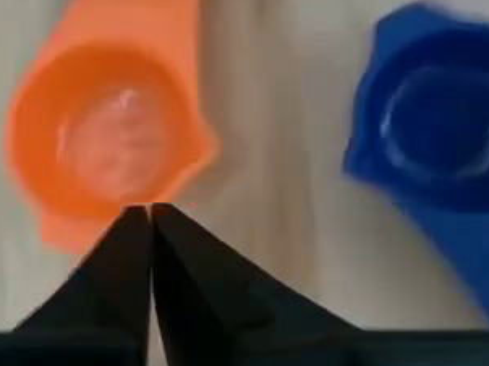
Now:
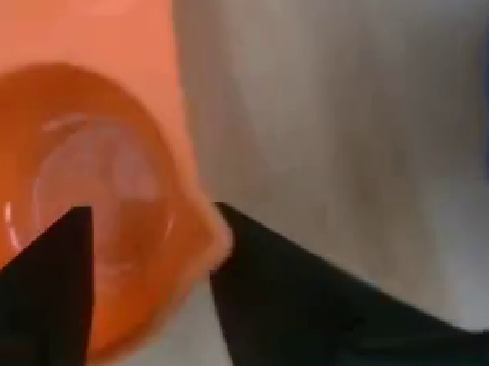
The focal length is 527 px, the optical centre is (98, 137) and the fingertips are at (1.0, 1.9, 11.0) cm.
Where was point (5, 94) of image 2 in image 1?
[82, 59]
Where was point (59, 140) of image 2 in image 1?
[106, 94]
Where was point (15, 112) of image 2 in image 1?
[84, 72]
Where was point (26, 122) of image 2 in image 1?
[89, 79]
